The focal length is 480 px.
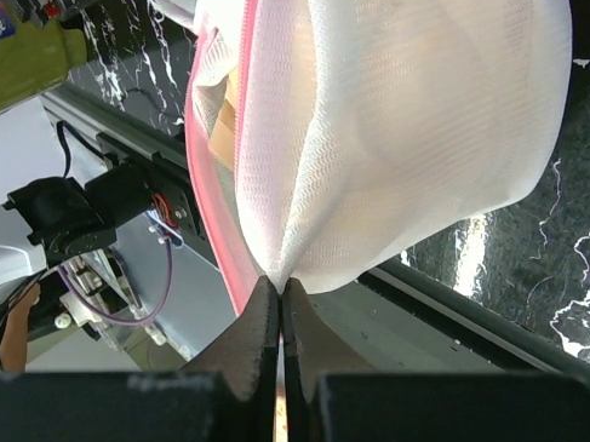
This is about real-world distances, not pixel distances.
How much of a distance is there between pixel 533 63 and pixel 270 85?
98 mm

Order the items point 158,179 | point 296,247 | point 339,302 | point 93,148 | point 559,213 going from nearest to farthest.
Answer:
point 296,247, point 559,213, point 339,302, point 158,179, point 93,148

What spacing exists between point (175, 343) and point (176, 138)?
624mm

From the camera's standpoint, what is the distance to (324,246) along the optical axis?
14.9 centimetres

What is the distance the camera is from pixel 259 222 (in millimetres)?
137

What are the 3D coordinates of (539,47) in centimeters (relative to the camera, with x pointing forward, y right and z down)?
(16.6, 8.6, -6.1)

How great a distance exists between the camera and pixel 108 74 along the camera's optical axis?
1.633 feet

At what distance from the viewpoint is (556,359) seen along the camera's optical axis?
0.874ft

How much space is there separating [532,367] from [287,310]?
23.5 cm

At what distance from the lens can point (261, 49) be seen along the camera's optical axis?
0.133 meters

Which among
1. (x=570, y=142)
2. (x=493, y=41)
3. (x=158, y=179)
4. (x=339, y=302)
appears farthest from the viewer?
(x=158, y=179)

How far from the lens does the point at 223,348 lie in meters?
0.088

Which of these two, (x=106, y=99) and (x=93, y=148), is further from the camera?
(x=93, y=148)

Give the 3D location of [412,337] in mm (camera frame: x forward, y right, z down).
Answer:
(352, 87, 86)

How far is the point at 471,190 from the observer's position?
0.176 meters

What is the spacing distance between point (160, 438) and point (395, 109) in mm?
130

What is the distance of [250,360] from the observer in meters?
0.082

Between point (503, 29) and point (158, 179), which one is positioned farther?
point (158, 179)

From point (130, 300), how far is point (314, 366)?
102.7 cm

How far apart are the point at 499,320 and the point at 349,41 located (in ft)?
0.709

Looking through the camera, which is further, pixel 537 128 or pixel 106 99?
pixel 106 99

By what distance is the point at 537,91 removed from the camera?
0.560 ft

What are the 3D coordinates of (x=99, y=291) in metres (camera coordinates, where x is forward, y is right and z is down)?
(1.396, -0.580, 0.209)
